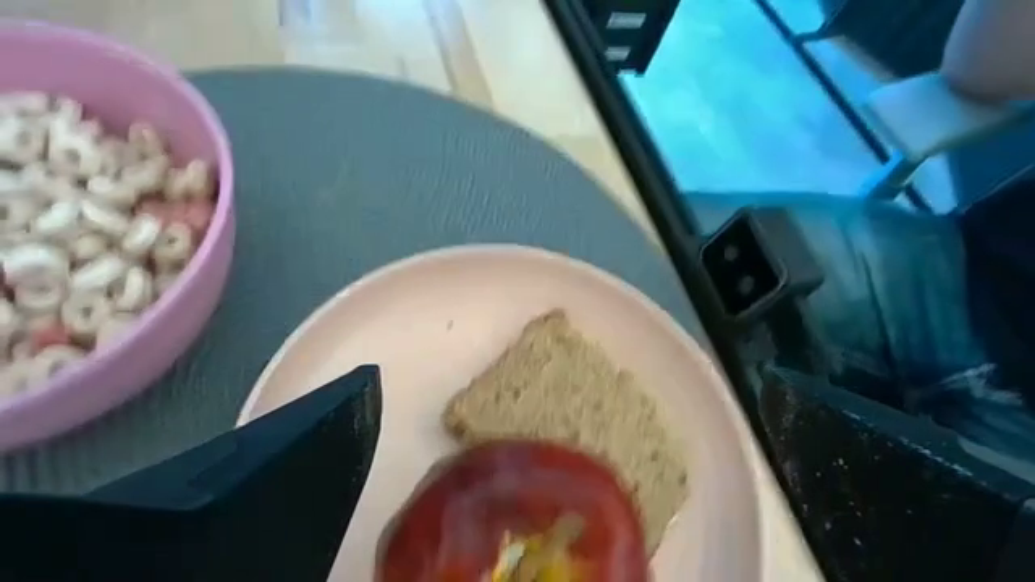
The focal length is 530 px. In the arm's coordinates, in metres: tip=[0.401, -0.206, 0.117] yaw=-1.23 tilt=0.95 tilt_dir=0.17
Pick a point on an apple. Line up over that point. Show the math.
Apple: pixel (515, 518)
Where the gripper would land: (530, 439)
Error right in the image ~ -0.005 m
Error up in the image ~ -0.020 m
Image right, in the arm's axes = (cos(yaw), sin(yaw)) = (cos(-1.23), sin(-1.23)) = (0.334, -0.942)
Image up, in the arm's axes = (-sin(yaw), cos(yaw)) = (0.942, 0.334)
Move = error right * image right + error up * image up = -0.005 * (0.334, -0.942) + (-0.020) * (0.942, 0.334) = (-0.021, -0.002) m
Goal = tip + move = (0.401, -0.206) + (-0.021, -0.002) = (0.380, -0.208) m
Length of the move = sqrt((-0.021)**2 + (-0.002)**2) = 0.021 m
Lined up before the move (within 0.02 m)? 0.021 >= 0.02, so no
